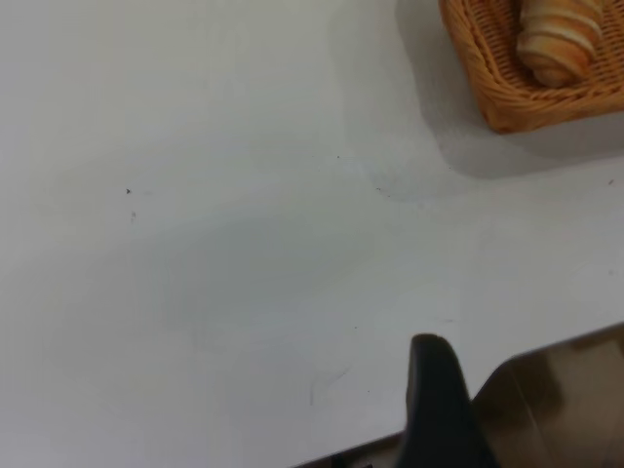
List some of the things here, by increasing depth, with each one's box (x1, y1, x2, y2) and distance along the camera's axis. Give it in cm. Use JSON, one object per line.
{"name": "bread roll", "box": [517, 0, 604, 88], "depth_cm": 45.1}
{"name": "brown wicker basket", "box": [439, 0, 624, 133], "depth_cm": 51.0}

